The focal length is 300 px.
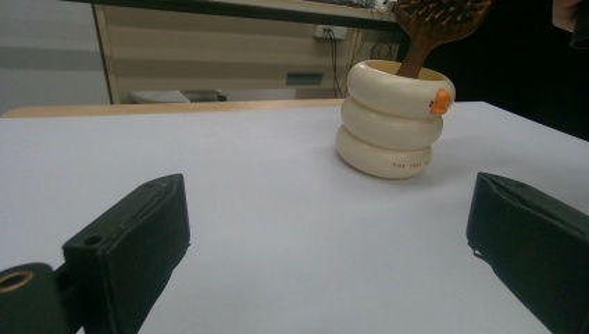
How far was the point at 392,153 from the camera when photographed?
0.931ft

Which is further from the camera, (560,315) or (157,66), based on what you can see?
(157,66)

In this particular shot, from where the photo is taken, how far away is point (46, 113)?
0.39 meters

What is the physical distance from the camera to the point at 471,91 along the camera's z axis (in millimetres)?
1020

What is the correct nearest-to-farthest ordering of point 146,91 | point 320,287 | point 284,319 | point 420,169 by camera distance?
point 284,319
point 320,287
point 420,169
point 146,91

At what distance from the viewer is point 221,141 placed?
0.33m

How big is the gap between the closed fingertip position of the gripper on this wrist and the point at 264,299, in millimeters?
90

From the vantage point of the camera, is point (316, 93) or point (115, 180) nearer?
point (115, 180)

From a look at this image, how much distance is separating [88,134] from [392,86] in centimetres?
30.1

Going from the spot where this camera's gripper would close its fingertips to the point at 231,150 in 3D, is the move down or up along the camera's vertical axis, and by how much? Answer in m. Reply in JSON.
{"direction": "up", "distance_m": 0.024}

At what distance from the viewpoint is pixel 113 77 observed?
121.6 cm

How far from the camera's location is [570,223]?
64 mm

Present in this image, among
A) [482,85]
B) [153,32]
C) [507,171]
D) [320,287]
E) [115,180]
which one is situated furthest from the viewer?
[153,32]

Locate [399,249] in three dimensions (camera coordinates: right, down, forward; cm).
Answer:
(7.5, 5.9, 21.5)

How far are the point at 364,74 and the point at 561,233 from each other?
23.3 centimetres

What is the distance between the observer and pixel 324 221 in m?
0.23

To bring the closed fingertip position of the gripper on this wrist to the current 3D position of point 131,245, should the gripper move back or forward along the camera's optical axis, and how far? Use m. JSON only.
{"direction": "back", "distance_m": 0.052}

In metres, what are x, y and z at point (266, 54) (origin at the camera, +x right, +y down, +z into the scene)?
(-0.139, -0.537, 1.442)

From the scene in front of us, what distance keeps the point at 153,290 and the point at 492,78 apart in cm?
113.6

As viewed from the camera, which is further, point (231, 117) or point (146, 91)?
point (146, 91)

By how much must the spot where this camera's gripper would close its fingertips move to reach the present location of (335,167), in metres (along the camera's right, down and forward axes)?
(0.032, -0.007, 0.196)

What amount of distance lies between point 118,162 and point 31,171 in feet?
0.20

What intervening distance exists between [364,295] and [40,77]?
138.4 centimetres

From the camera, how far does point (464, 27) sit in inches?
10.20

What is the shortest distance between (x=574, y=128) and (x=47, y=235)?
97.4 cm

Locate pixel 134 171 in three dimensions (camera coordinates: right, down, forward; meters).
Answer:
(-0.139, 0.004, 0.259)

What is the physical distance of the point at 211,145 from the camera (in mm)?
319
